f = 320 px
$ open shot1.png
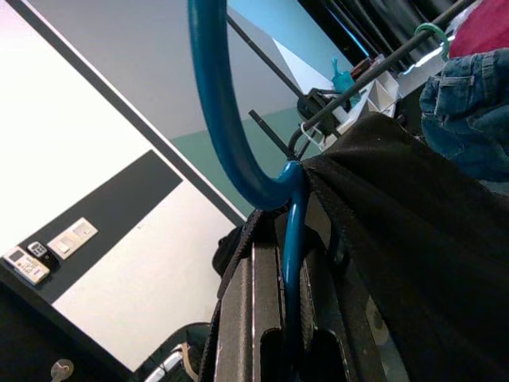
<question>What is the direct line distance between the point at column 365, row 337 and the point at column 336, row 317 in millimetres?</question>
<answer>Around 6 mm</answer>
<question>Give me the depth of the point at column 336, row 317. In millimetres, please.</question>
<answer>Around 63 mm</answer>
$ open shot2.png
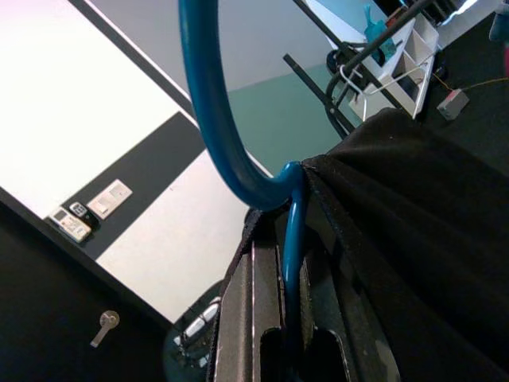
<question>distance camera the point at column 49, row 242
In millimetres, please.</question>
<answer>Around 1083 mm</answer>
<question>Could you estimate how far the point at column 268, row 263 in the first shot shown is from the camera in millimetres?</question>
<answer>Around 77 mm</answer>
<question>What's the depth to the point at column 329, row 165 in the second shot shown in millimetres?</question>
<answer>Around 115 mm</answer>
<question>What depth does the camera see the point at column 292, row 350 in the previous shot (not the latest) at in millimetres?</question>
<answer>Around 66 mm</answer>
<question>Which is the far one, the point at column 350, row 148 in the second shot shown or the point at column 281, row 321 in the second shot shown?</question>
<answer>The point at column 350, row 148 in the second shot shown</answer>
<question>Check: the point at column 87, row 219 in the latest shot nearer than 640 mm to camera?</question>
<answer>No</answer>
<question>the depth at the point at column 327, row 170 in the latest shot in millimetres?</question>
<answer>Around 108 mm</answer>
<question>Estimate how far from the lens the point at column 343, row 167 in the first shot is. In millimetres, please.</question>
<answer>Around 116 mm</answer>
